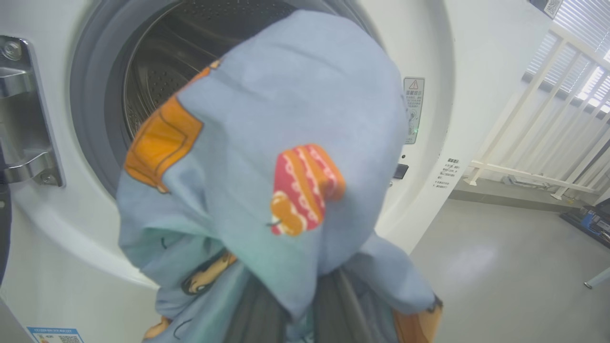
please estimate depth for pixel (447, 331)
About 0.603 metres.
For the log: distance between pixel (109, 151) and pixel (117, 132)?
I get 0.020 metres.
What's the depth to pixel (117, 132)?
Estimated at 0.214 metres.
